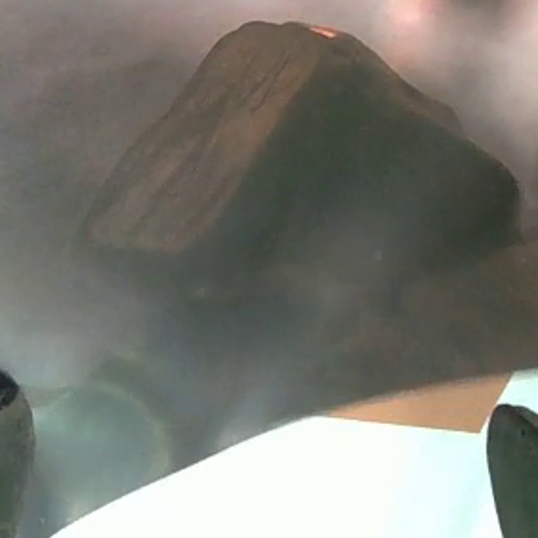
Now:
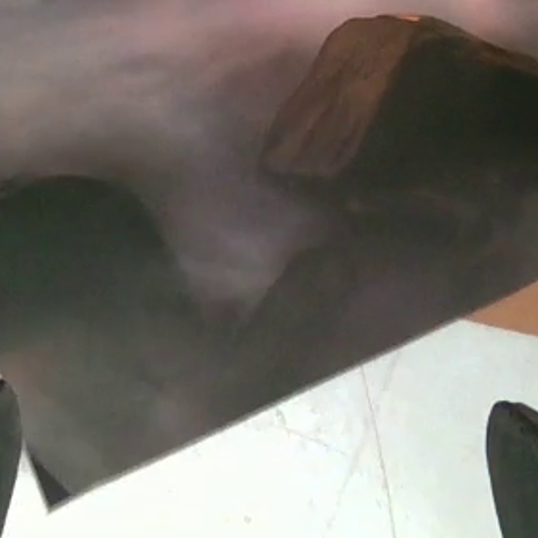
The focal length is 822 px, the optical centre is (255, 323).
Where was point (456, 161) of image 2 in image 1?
[333, 229]
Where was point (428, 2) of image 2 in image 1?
[350, 14]
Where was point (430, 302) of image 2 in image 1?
[264, 401]
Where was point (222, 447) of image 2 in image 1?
out of view
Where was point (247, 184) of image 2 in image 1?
[57, 261]
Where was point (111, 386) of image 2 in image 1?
out of view
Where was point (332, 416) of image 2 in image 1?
out of view
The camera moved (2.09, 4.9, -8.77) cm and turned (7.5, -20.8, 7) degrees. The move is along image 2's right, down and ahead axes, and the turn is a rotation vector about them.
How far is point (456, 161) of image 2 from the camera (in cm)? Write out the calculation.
In image 1: (333, 229)
Lens distortion: small
Without the rotation = (333, 229) rotated by (-7.5, 20.8, -7) degrees = (650, 304)
Parallax in x = 650 - 456 = 194 px
Pixels from centre = 650 - 255 = 395 px
Depth = (focal length * move right - pixels from centre * move ahead) / parallax = (822 * 2.09 - 395 * (-8.77)) / 194 = (1717.98 - (-3464.15)) / 194 = 5182.13 / 194 = 26.7 cm
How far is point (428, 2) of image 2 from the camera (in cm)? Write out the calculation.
In image 1: (350, 14)
Lens distortion: small
Without the rotation = (350, 14) rotated by (-7.5, 20.8, -7) degrees = (632, 78)
Parallax in x = 632 - 428 = 204 px
Pixels from centre = 632 - 255 = 377 px
Depth = (focal length * move right - pixels from centre * move ahead) / parallax = (822 * 2.09 - 377 * (-8.77)) / 204 = (1717.98 - (-3306.29)) / 204 = 5024.27 / 204 = 24.6 cm
